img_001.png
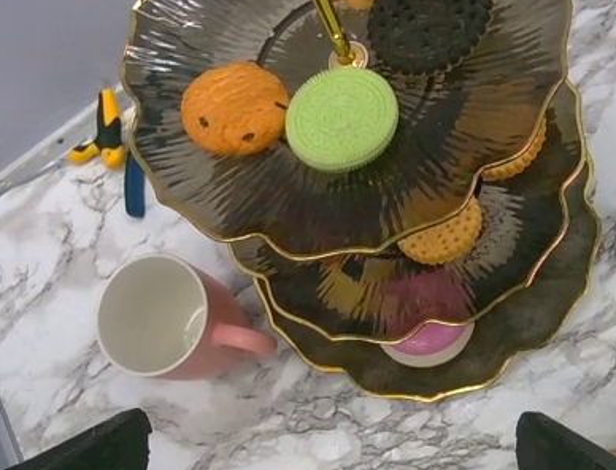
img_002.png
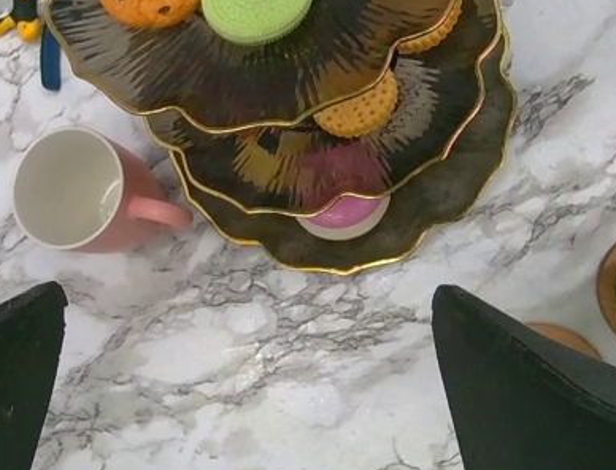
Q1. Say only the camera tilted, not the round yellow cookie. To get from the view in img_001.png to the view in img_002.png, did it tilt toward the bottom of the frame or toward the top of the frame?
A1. toward the bottom of the frame

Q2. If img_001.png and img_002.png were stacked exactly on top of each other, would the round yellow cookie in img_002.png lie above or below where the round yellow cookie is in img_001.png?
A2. above

